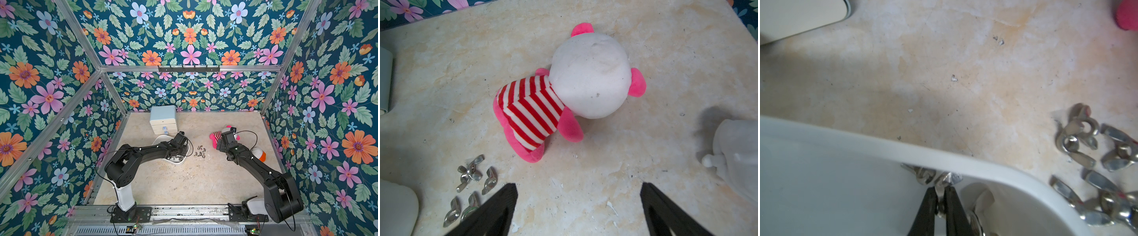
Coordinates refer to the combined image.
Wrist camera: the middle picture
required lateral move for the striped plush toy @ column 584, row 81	right
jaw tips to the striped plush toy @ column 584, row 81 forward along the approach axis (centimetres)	8.6
